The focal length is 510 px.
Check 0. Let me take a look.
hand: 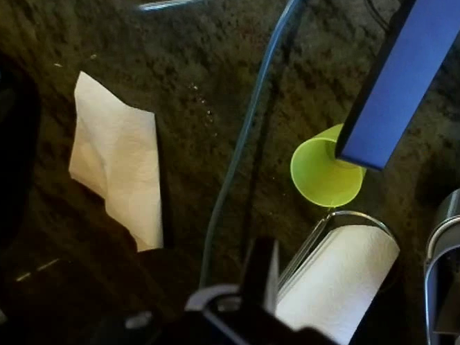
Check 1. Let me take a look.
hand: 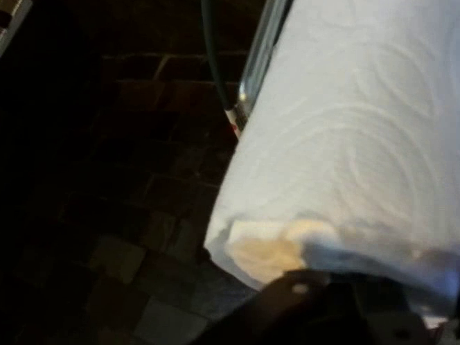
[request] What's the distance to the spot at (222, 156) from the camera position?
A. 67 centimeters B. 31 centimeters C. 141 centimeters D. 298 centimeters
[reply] A
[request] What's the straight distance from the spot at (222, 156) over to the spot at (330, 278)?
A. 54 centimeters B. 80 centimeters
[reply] A
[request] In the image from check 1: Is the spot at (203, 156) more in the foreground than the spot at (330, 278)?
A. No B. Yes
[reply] A
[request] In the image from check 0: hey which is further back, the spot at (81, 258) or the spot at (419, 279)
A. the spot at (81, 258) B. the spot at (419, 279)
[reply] A
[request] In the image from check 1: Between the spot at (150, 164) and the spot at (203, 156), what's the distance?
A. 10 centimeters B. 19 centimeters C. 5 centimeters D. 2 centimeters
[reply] A
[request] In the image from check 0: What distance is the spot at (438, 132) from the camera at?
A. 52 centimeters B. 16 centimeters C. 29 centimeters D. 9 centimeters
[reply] A
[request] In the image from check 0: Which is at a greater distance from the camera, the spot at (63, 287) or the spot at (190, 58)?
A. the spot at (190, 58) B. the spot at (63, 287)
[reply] B
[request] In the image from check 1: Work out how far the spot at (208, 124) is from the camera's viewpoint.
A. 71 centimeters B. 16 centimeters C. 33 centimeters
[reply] A
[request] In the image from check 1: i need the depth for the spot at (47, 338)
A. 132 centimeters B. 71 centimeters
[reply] B
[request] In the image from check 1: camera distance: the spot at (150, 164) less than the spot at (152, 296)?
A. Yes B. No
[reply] B
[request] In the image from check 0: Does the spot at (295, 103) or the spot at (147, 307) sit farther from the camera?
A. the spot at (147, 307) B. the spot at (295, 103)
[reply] A
